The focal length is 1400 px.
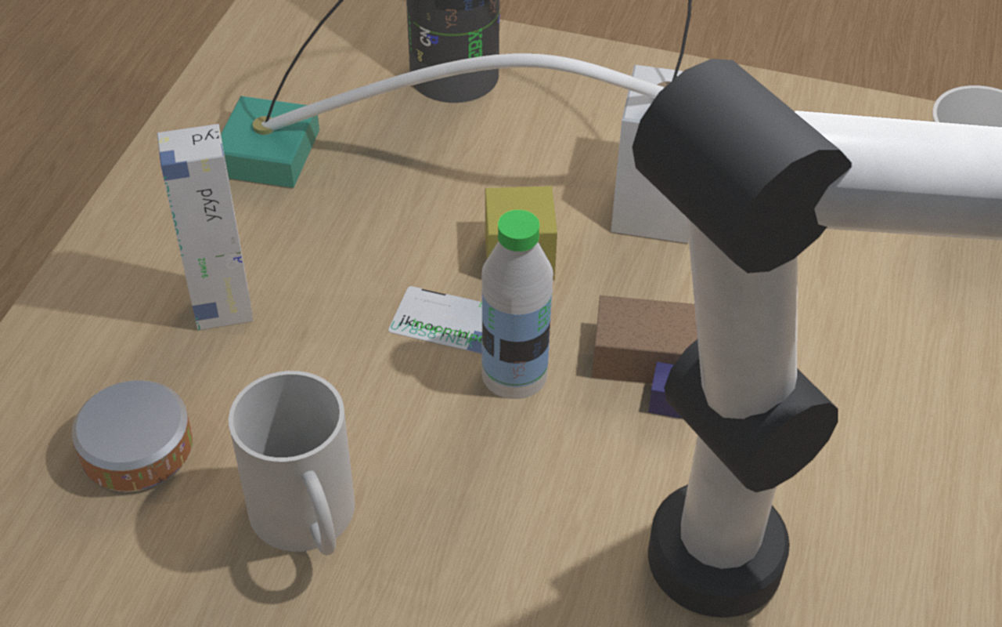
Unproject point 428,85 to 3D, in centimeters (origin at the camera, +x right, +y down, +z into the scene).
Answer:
(-7.0, -21.9, 134.4)

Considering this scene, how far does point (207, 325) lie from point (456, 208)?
250 millimetres

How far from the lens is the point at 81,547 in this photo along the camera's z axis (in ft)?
3.31

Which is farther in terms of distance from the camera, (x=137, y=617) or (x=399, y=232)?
(x=399, y=232)

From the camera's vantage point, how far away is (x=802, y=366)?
1132mm

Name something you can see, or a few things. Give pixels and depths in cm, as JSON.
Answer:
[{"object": "can", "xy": [132, 435], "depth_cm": 103.5}]

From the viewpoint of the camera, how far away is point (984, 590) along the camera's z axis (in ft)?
3.26

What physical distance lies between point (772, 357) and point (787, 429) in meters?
0.06

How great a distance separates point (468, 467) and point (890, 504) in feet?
1.04

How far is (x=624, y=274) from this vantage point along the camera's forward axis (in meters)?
1.20

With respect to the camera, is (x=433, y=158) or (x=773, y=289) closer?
(x=773, y=289)

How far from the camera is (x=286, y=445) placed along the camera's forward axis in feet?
3.40

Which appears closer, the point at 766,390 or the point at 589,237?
the point at 766,390

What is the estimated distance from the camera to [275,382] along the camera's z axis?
98.3cm

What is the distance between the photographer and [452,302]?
117.4 centimetres

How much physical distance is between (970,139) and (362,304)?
1.962ft

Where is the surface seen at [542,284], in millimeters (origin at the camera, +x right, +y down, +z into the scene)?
(31, -21, 1024)

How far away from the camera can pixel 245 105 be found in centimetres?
129.6
